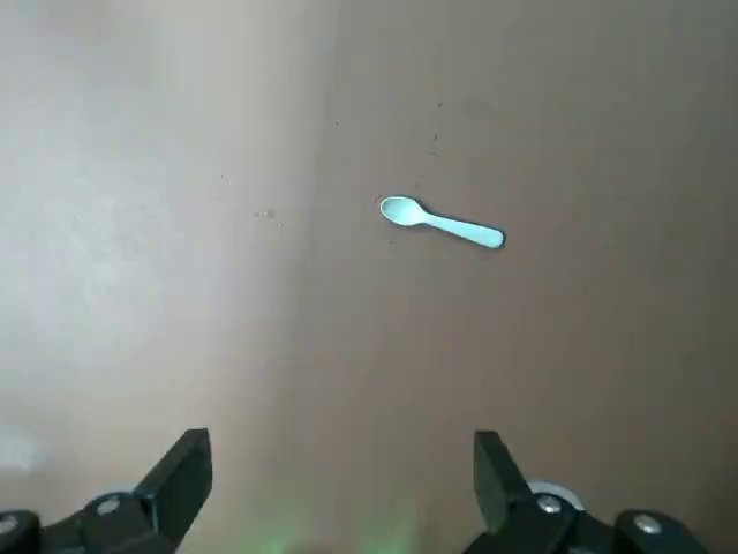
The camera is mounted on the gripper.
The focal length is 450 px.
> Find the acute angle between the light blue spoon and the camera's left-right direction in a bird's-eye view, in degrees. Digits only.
14
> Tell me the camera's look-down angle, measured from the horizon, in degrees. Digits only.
77
